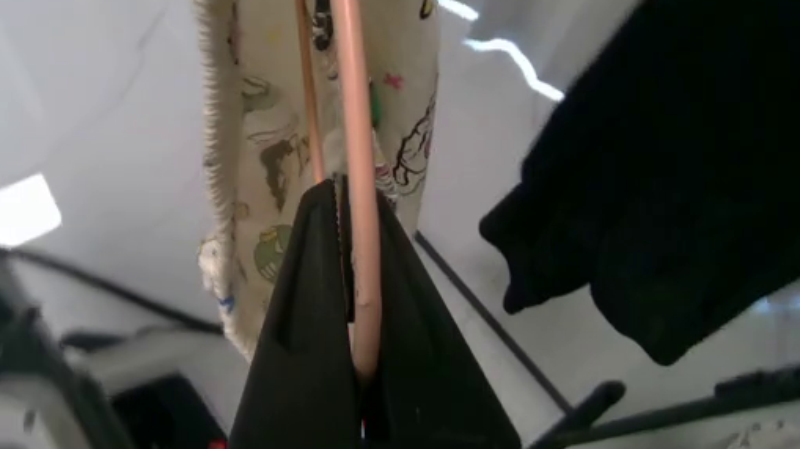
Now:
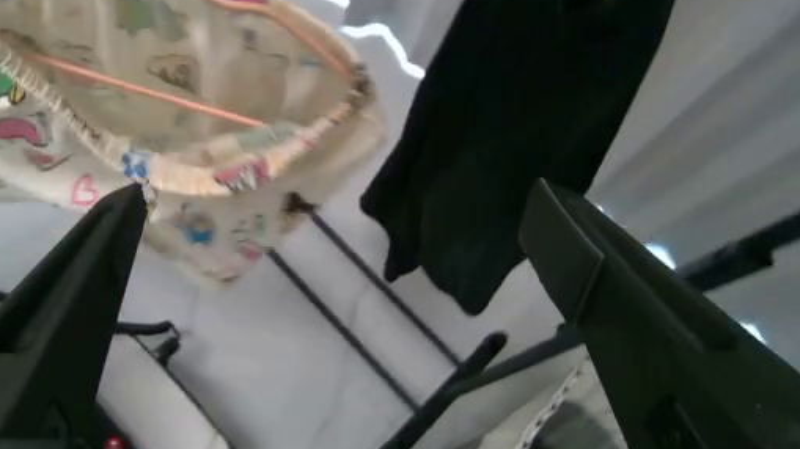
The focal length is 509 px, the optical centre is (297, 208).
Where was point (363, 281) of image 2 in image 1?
[467, 309]
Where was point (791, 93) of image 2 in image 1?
out of view
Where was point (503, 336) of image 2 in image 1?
[621, 387]
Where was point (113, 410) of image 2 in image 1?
[218, 411]
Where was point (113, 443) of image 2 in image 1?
out of view
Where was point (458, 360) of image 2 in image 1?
[566, 405]
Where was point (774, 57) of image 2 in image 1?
out of view
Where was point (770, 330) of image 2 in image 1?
out of view
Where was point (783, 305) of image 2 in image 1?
out of view
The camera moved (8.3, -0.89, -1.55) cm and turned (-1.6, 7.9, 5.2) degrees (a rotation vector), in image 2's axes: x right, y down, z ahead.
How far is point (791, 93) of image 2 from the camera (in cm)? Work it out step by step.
In image 1: out of view, so can't triangulate
Depth: about 88.4 cm
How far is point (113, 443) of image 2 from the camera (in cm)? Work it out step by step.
In image 1: out of view, so can't triangulate
Depth: about 73.6 cm
